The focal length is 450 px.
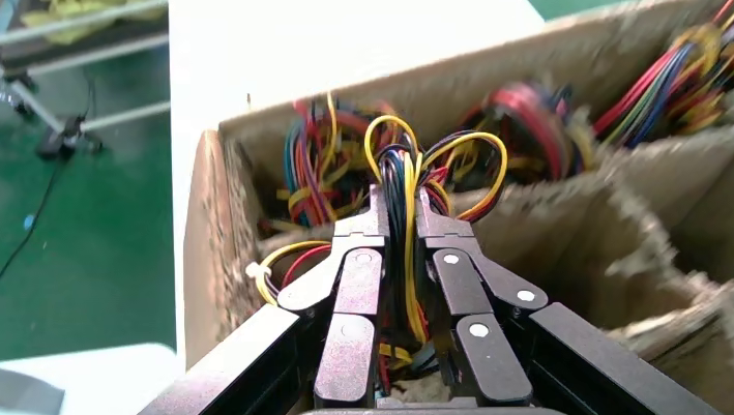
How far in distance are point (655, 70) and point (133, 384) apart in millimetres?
1002

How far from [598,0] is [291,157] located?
1.971m

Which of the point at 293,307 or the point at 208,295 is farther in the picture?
the point at 208,295

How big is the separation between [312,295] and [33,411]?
0.996 m

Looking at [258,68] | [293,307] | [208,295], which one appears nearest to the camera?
[293,307]

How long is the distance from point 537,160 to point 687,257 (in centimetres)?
16.1

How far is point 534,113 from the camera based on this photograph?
22.3 cm

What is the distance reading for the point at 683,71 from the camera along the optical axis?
0.237 m

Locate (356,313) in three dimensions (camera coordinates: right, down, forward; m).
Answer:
(-0.002, 0.022, 0.094)

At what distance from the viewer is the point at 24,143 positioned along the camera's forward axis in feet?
5.858

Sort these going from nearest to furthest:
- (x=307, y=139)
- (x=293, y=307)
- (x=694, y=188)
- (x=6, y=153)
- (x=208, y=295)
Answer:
(x=293, y=307), (x=208, y=295), (x=307, y=139), (x=694, y=188), (x=6, y=153)

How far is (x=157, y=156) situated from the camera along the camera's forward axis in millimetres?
1655

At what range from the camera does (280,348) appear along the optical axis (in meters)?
0.089

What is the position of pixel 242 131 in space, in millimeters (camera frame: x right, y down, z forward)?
(-69, -42, 251)

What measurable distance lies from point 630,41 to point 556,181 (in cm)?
11.6

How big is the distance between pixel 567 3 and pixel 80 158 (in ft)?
6.530

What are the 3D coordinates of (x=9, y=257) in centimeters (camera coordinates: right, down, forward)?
(-119.3, 16.6, 149.7)

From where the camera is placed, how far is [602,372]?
80 mm

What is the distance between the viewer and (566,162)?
22.1 centimetres

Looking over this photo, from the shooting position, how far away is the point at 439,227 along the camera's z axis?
13.2 centimetres

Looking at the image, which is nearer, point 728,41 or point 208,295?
point 208,295

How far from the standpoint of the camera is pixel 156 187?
1.577m
